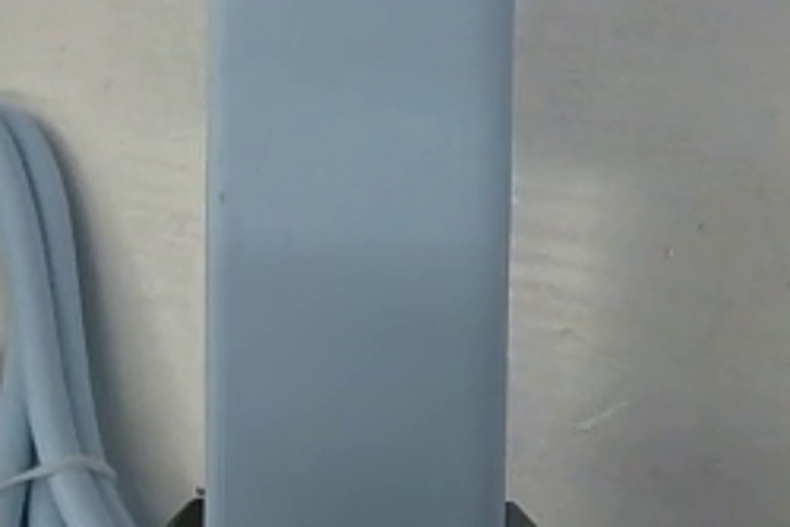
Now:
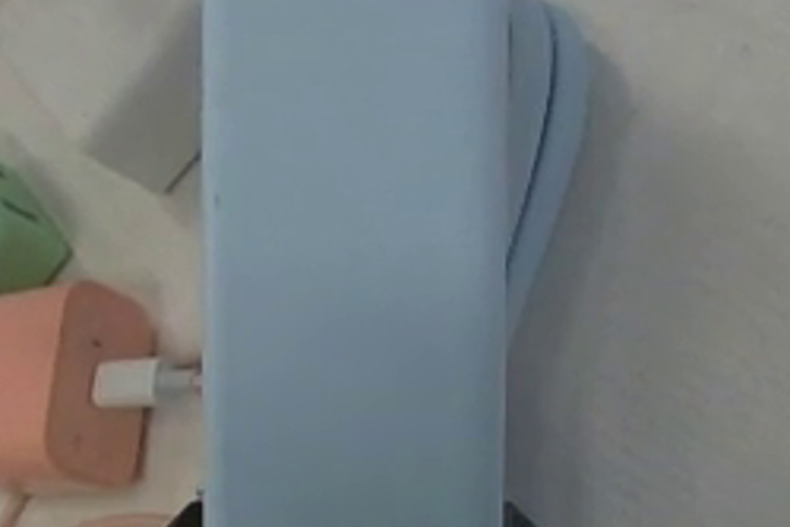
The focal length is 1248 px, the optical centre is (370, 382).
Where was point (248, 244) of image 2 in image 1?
moved
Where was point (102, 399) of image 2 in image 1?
out of view
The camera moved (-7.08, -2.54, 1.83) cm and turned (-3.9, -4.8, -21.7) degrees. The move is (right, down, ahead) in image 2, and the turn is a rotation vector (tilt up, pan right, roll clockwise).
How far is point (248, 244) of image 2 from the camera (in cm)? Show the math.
Same point in image 1: it moved, so can't triangulate
Depth ~ 10.7 cm
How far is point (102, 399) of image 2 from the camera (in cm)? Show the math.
Same point in image 1: out of view, so can't triangulate
Depth ~ 26.4 cm
